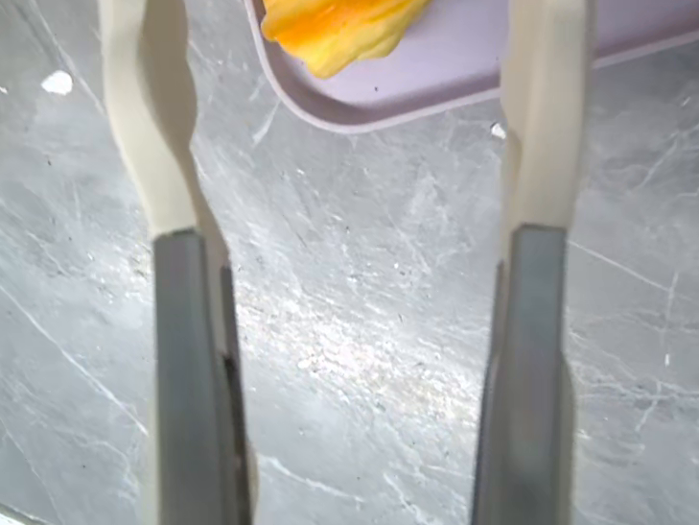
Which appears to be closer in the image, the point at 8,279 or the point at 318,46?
the point at 318,46

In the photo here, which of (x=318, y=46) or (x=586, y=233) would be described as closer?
(x=318, y=46)

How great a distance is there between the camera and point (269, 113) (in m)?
0.247

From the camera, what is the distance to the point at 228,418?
0.077 meters

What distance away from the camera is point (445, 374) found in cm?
25.7

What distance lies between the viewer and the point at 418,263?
0.249 m

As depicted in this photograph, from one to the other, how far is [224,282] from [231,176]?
7.09 inches

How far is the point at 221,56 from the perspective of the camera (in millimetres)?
246

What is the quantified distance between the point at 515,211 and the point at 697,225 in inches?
7.13

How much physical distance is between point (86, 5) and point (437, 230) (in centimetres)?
16.1

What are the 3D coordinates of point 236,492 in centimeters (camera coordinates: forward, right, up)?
(7.5, -1.3, -2.5)

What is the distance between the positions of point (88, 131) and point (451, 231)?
15.2 cm

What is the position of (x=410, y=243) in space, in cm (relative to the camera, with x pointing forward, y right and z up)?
(24.8, 2.4, 0.8)

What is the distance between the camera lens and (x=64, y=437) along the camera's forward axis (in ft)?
0.985

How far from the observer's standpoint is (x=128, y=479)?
0.298m

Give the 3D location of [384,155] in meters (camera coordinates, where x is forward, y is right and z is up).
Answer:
(0.243, 0.014, 0.038)

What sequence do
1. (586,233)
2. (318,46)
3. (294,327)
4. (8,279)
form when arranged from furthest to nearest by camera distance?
1. (8,279)
2. (294,327)
3. (586,233)
4. (318,46)

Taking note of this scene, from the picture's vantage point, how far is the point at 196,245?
0.081 metres

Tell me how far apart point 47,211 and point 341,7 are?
15.7cm

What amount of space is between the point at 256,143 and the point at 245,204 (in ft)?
0.077

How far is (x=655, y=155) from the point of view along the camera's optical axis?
8.82 inches

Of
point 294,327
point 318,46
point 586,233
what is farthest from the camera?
point 294,327
